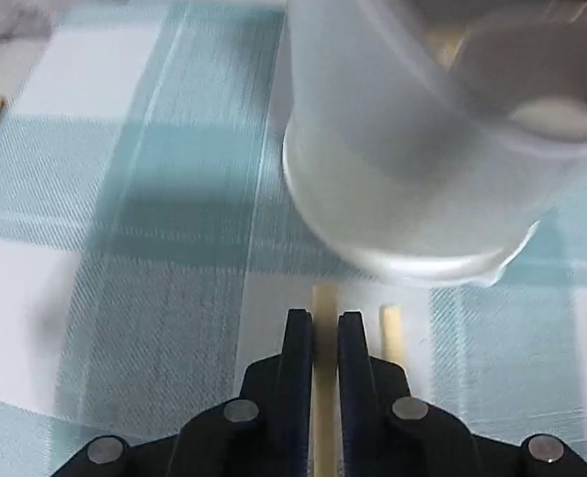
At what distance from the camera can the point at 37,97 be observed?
211 mm

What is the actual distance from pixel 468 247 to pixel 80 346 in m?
0.154

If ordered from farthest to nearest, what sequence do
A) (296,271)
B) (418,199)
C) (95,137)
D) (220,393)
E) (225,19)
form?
(225,19)
(95,137)
(296,271)
(220,393)
(418,199)

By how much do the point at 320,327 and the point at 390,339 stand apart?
5.2 centimetres

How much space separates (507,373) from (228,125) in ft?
0.560

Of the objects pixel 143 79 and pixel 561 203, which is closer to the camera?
pixel 561 203

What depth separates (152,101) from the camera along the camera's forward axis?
0.695 ft

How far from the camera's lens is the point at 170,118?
0.681 feet

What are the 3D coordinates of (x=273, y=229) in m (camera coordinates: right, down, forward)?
(-0.009, -0.004, 0.186)

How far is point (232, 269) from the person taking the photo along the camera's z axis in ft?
0.583

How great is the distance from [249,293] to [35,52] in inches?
37.57

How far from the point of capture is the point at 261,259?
180mm

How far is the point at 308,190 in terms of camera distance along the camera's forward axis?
0.164 meters

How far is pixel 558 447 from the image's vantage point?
62 mm

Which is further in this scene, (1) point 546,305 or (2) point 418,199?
(1) point 546,305

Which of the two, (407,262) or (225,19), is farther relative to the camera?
(225,19)

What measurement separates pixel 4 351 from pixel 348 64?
0.177 m

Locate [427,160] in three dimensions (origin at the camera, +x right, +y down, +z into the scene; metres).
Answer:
(0.032, -0.019, 0.101)

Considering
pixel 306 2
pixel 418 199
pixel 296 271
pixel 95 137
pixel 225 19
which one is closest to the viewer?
pixel 306 2

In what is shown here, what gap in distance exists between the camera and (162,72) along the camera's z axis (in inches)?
8.69

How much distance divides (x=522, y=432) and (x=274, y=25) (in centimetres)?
25.0

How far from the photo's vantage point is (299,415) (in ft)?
0.275

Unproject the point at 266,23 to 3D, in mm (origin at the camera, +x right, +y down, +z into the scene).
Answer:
(-17, -128, 240)
